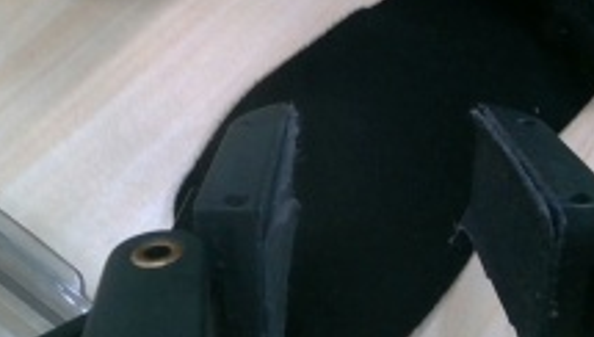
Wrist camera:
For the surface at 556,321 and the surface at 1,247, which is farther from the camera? The surface at 1,247 is more distant.
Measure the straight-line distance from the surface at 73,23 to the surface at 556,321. My estimate is 6 inches.
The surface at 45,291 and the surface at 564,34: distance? I'd say 7 inches.
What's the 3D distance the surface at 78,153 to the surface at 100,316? Around 4 inches.
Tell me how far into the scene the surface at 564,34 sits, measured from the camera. Around 8 inches.
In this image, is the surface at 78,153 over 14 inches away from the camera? No
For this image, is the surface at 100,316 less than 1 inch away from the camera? No
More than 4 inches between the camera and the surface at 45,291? Yes
